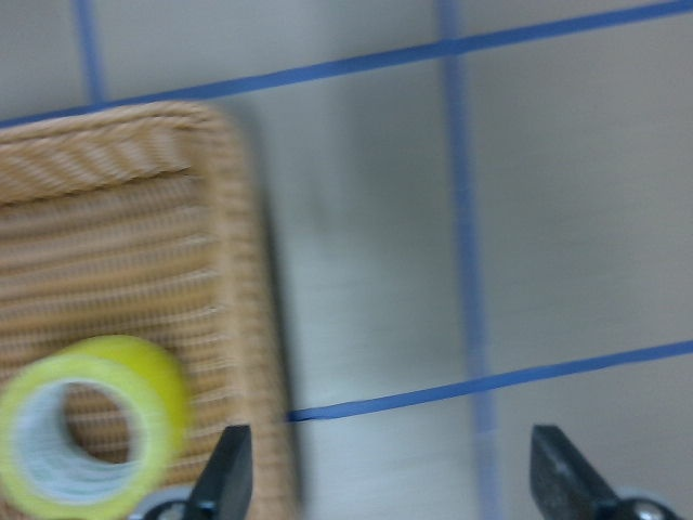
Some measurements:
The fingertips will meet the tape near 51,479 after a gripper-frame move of 19.7 centimeters left, 9.3 centimeters down and 13.7 centimeters forward.
